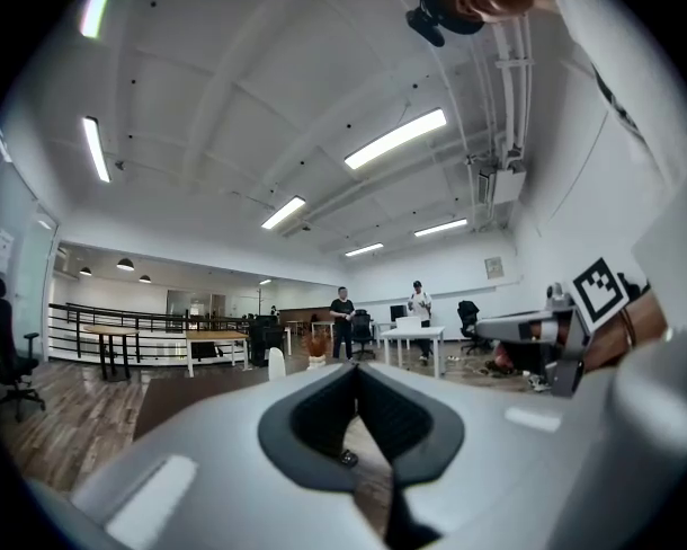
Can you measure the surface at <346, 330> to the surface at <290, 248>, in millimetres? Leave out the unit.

2920

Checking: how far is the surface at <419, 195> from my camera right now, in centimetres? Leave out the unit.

328.3

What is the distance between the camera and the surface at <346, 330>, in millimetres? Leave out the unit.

3291

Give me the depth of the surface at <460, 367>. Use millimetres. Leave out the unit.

2291

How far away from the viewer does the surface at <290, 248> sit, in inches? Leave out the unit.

190.1

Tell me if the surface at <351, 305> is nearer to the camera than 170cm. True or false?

false

